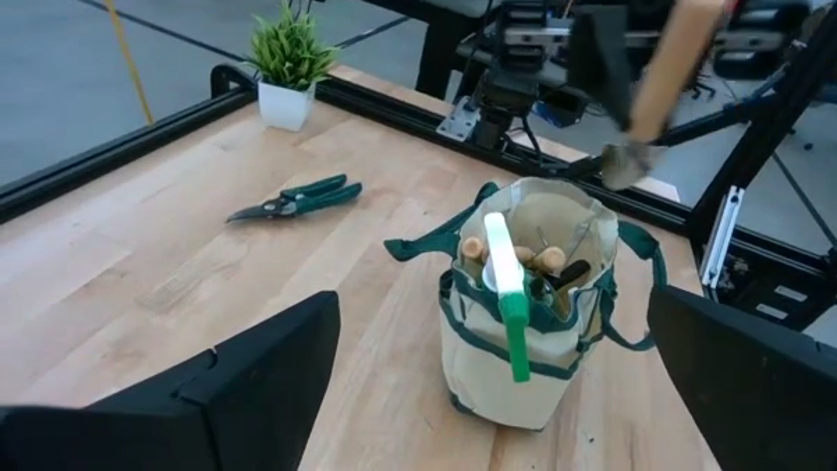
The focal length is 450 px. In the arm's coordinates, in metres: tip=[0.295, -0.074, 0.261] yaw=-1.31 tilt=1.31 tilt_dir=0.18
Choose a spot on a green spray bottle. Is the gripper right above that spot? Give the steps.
Green spray bottle: at (504, 300)
Going straight down, the gripper lands: below the image
Offset right in the image ≈ 0.046 m
Offset up in the image ≈ 0.094 m
Image right, in the arm's axes = (cos(yaw), sin(yaw)) = (cos(-1.31), sin(-1.31)) = (0.258, -0.966)
Image up, in the arm's axes = (-sin(yaw), cos(yaw)) = (0.966, 0.258)
Move = offset right × image right + offset up × image up = 0.046 × (0.258, -0.966) + 0.094 × (0.966, 0.258) = (0.103, -0.020) m
New position = tip + move = (0.295, -0.074) + (0.103, -0.020) = (0.398, -0.094) m
Length of the move = √(0.103² + (-0.020)²) = 0.105 m
Lined up (within 0.02 m)? 0.105 ≥ 0.02, so no
